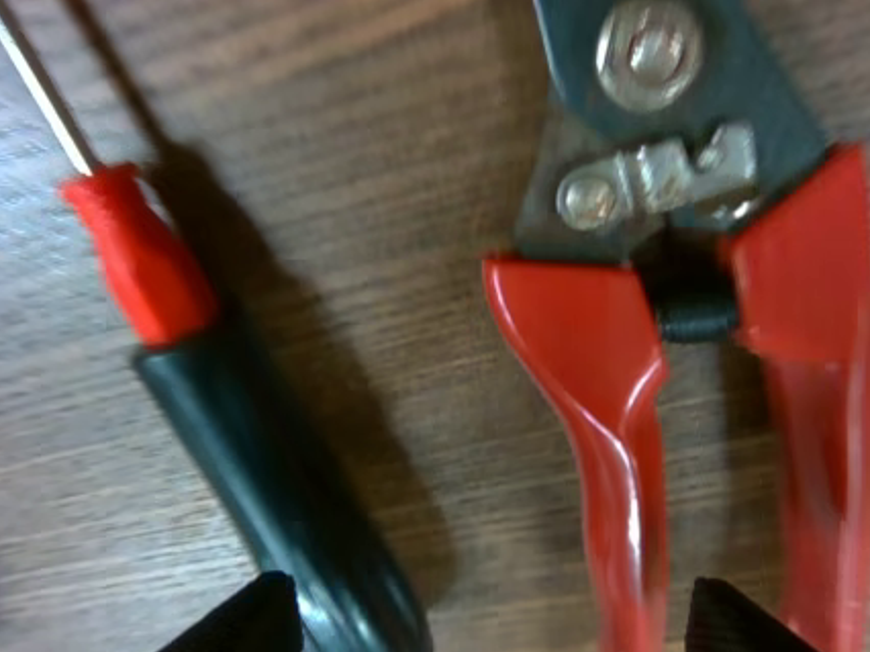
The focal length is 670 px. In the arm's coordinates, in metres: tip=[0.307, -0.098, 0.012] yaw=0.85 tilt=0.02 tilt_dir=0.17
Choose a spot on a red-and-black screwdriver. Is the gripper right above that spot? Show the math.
Red-and-black screwdriver: at (256, 446)
Going straight down, the gripper lands at: (490, 491)
Gap right in the image ≈ -0.035 m
Gap up in the image ≈ 0.019 m
Image right, in the arm's axes = (cos(yaw), sin(yaw)) = (cos(0.85), sin(0.85)) = (0.660, 0.751)
Image up, in the arm's axes = (-sin(yaw), cos(yaw)) = (-0.751, 0.660)
Move = gap right · image right + gap up · image up = -0.035 · (0.660, 0.751) + 0.019 · (-0.751, 0.660) = (-0.037, -0.014) m
Goal = tip + move = (0.307, -0.098) + (-0.037, -0.014) = (0.270, -0.112) m
Distance to move = √((-0.037)² + (-0.014)²) = 0.040 m
Lined up (within 0.02 m)? 0.040 ≥ 0.02, so no
